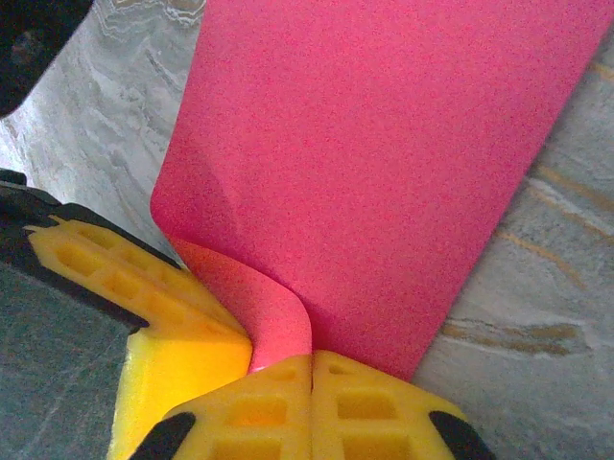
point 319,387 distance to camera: 7.2 centimetres
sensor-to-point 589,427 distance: 6.2 centimetres
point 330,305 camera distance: 9.1 centimetres
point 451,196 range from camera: 7.2 centimetres
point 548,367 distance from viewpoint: 6.5 centimetres
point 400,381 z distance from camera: 7.4 centimetres
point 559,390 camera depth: 6.4 centimetres
